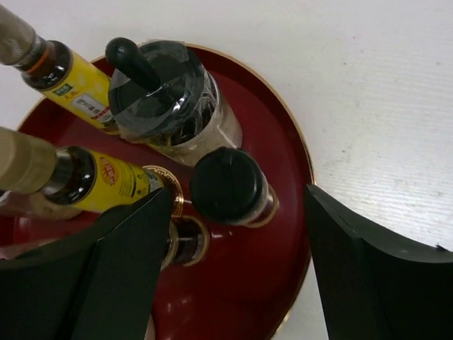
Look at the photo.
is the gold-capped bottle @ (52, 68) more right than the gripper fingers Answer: No
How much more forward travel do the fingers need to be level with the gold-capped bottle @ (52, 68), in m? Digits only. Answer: 0.091
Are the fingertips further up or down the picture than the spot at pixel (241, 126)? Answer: Down
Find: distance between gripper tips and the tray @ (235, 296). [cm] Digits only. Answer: 13.7
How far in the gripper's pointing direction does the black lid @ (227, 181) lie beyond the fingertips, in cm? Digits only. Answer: 1.3
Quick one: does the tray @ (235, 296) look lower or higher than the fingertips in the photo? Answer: Lower
